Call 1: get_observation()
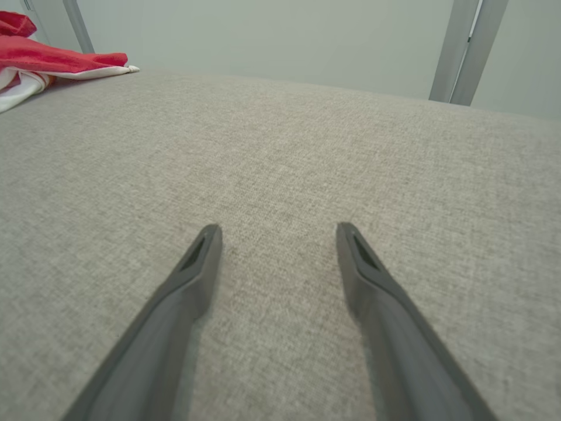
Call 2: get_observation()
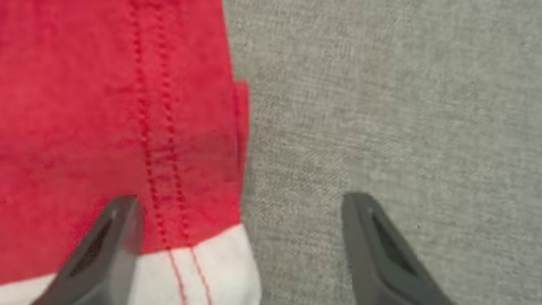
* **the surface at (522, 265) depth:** 12.1 centimetres.
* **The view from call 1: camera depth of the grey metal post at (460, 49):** 43.5 centimetres.
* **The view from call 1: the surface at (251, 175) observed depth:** 13.9 centimetres.
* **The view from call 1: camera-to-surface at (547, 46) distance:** 38.2 centimetres.
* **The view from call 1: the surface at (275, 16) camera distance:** 50.6 centimetres.
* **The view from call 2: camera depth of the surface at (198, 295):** 10.1 centimetres.
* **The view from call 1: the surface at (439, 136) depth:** 16.4 centimetres.
